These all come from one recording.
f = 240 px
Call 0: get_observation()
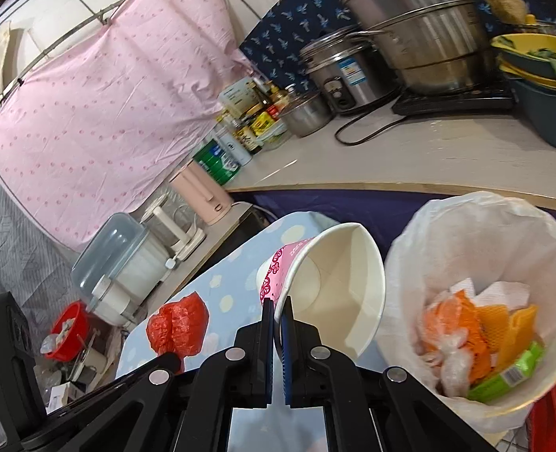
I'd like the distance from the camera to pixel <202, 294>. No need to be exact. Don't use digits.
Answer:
Fifty centimetres
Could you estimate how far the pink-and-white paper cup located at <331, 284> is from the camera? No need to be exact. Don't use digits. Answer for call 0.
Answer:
Seventeen centimetres
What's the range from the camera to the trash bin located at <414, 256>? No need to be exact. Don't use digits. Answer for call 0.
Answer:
Twenty-five centimetres
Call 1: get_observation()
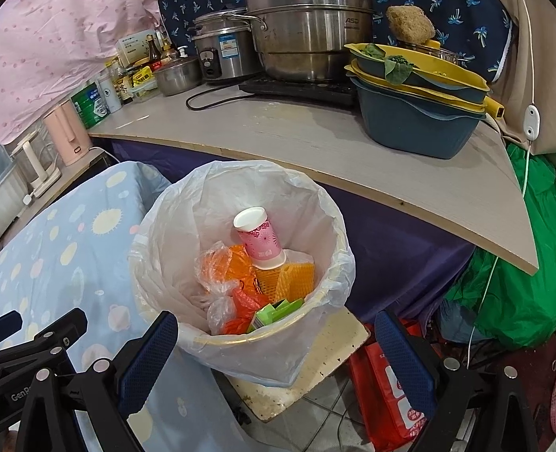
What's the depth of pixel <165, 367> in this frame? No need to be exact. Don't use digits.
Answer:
Twenty centimetres
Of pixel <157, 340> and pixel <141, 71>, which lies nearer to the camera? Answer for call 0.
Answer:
Pixel <157, 340>
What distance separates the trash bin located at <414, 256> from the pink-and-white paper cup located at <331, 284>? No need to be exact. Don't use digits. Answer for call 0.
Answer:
Fourteen centimetres
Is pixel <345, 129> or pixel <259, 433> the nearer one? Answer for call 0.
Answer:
Pixel <259, 433>
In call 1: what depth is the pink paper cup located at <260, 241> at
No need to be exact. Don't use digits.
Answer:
Thirty-six centimetres
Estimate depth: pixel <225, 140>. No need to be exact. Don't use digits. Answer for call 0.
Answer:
Ninety-nine centimetres
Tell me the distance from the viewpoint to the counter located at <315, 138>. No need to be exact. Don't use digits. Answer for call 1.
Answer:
Thirty-six centimetres
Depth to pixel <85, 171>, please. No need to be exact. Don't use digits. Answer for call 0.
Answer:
Seventy-seven centimetres
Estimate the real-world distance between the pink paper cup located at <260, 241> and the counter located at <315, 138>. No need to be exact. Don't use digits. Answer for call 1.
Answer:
Eighteen centimetres
